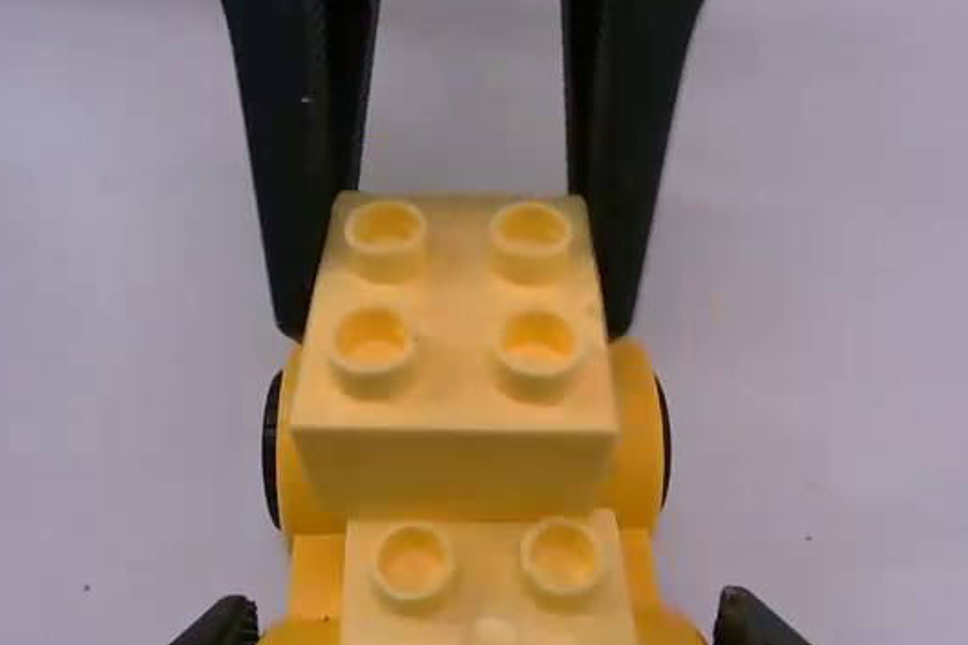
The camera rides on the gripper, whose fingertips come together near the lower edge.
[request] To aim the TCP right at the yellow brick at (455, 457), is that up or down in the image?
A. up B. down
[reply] A
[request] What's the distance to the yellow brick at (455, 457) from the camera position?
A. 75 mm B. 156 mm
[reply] A
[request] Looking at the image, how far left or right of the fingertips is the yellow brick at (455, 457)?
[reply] left 3 mm
